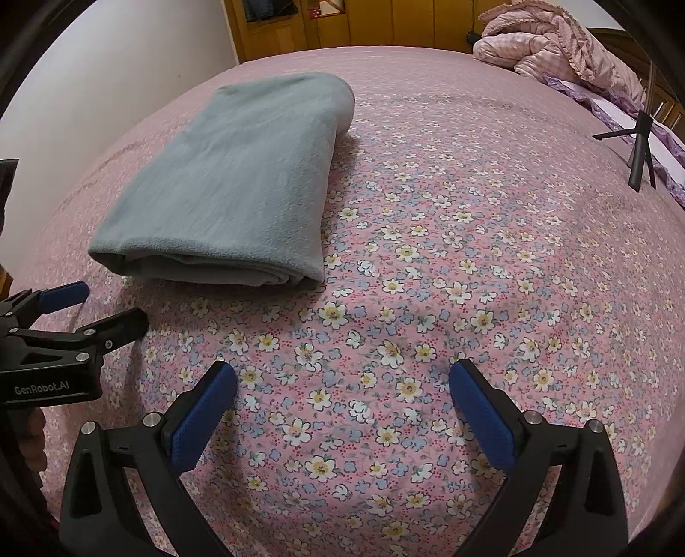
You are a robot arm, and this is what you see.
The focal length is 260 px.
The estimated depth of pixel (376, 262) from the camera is 126 millimeters.
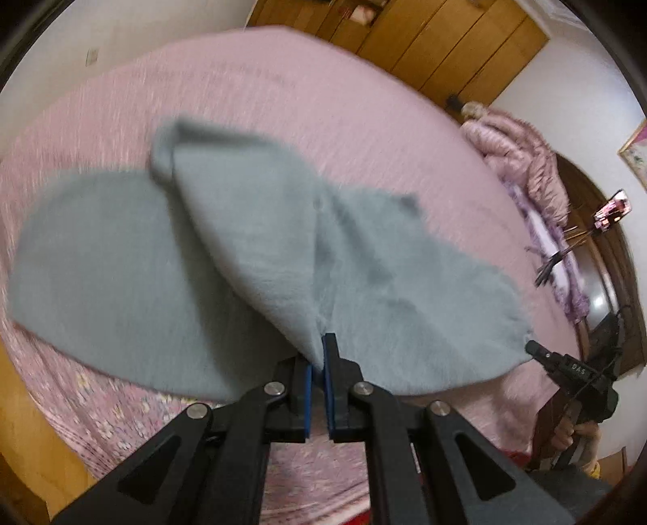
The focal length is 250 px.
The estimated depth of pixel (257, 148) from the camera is 238 millimeters.
